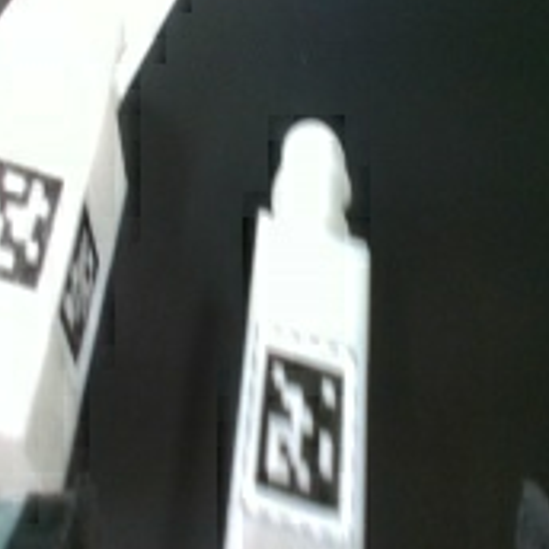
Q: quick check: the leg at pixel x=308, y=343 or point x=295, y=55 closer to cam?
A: leg at pixel x=308, y=343
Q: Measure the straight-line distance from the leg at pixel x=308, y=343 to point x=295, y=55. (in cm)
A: 8.8
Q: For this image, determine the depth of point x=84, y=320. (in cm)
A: 14.2
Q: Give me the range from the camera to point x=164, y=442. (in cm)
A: 14.5
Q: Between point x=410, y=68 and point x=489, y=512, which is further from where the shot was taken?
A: point x=410, y=68
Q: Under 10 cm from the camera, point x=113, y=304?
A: no
